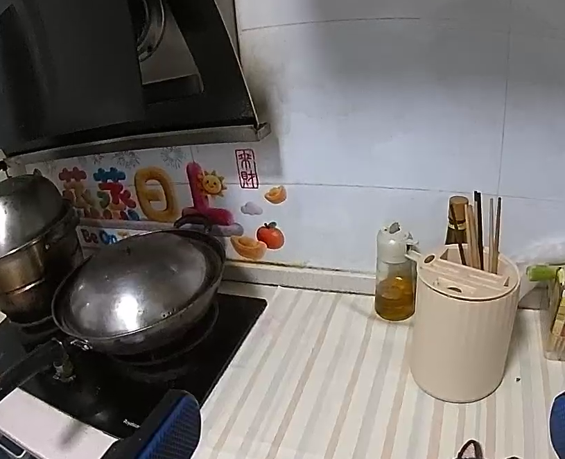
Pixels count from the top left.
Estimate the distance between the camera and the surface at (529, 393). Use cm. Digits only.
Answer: 52.5
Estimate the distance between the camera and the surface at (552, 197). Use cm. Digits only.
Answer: 59.6
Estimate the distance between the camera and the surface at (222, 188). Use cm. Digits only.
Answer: 84.6
